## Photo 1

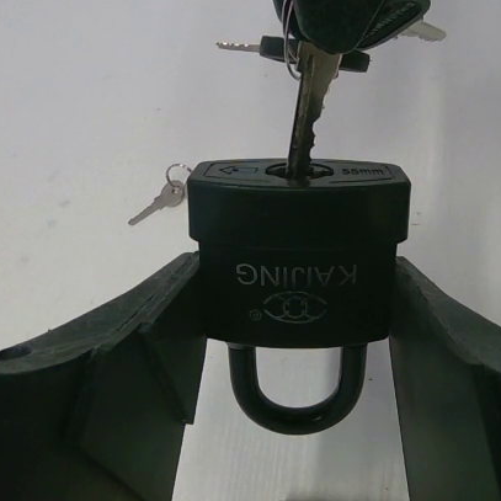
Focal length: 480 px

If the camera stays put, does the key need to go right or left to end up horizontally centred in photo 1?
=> Right
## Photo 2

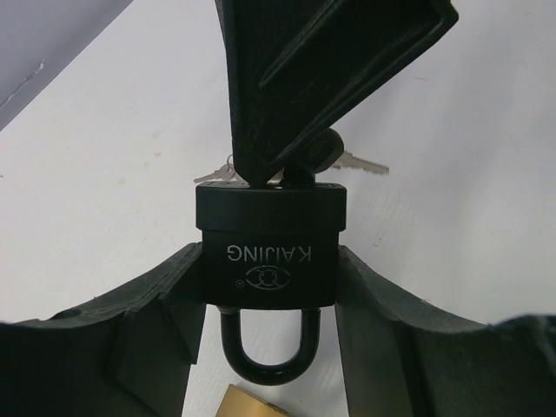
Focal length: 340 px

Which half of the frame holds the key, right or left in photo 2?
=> Right
